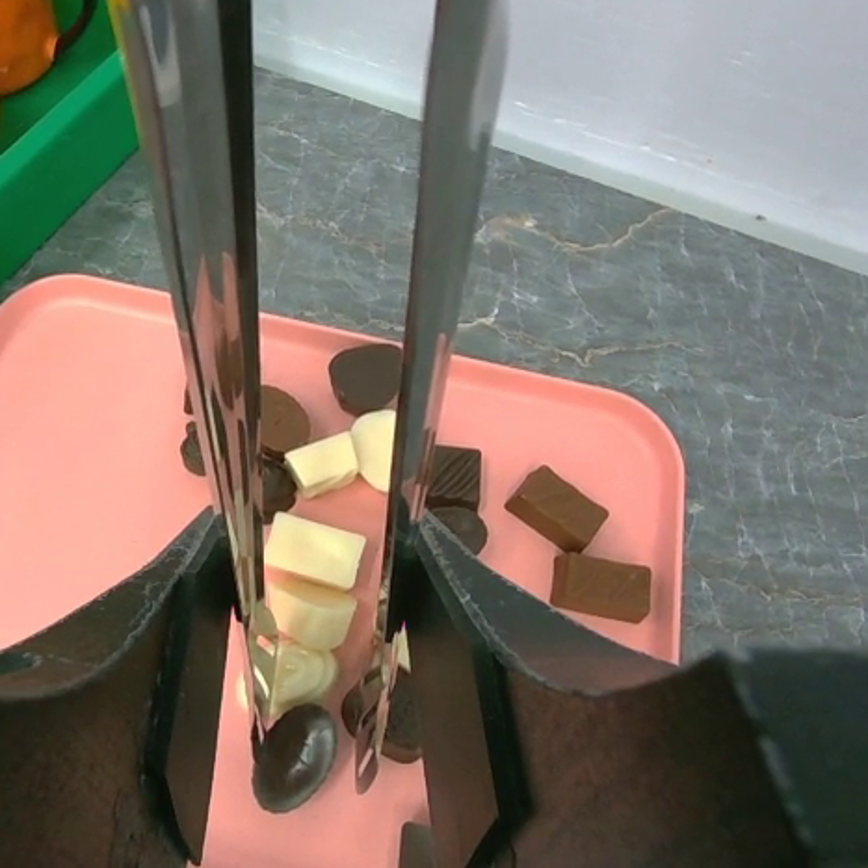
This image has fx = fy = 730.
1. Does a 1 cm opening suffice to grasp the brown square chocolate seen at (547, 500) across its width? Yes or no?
No.
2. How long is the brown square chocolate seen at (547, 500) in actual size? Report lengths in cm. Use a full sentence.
Tip to tip, the brown square chocolate seen at (547, 500) measures about 3.3 cm.
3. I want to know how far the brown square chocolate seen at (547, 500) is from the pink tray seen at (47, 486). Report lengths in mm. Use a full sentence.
Taking depth into account, the brown square chocolate seen at (547, 500) and the pink tray seen at (47, 486) are 205 mm apart.
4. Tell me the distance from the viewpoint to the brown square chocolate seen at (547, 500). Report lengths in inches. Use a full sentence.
In this image, the depth of the brown square chocolate seen at (547, 500) is roughly 11.4 in.
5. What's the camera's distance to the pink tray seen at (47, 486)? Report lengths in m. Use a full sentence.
Relative to the camera, the pink tray seen at (47, 486) sits at a depth of 0.301 m.
